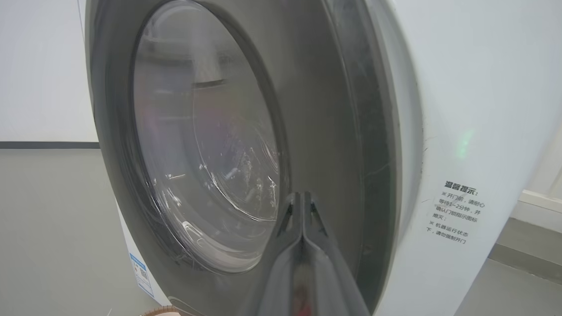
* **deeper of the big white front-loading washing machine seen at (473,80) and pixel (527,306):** pixel (527,306)
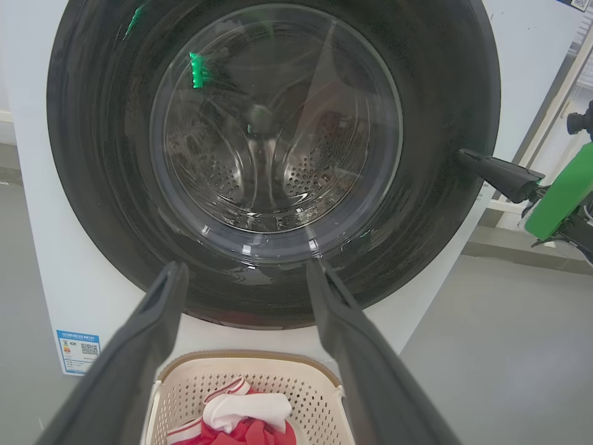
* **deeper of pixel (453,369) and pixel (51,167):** pixel (453,369)
